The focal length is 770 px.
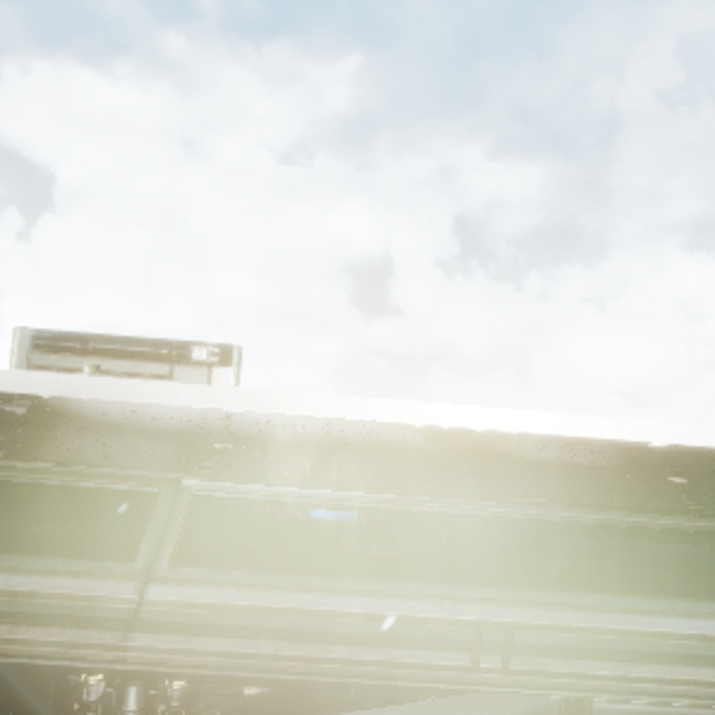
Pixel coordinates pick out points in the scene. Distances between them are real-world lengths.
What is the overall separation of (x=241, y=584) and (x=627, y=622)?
2.07 m

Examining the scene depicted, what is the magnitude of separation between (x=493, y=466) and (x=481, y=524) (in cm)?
507

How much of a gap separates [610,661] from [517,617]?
0.51 meters

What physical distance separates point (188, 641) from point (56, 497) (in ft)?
23.4

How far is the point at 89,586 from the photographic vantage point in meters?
3.93

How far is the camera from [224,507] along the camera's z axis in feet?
32.9

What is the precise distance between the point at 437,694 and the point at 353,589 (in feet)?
26.9

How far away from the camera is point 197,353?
9511mm

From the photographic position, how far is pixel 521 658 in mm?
3671

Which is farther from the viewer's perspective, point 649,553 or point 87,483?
point 649,553

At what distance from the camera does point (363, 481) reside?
5634mm

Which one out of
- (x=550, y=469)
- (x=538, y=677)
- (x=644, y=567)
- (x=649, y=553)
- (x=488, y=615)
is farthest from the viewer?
(x=649, y=553)

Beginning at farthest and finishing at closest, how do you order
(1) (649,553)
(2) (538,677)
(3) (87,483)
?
(1) (649,553)
(3) (87,483)
(2) (538,677)

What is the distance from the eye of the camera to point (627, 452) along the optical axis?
20.5 ft

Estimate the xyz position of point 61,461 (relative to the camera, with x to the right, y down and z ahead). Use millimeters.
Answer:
(-2126, 800, 5629)

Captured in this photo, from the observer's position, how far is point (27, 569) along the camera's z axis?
13.1ft

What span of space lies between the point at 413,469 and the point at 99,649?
282cm

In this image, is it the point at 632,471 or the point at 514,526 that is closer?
the point at 632,471

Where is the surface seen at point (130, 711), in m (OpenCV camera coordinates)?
(-2.92, 4.63, 9.61)

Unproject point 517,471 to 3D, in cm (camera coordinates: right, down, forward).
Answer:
(126, 93, 588)

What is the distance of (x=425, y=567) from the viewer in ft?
34.4

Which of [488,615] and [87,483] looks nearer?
[488,615]

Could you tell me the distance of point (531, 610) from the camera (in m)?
3.93
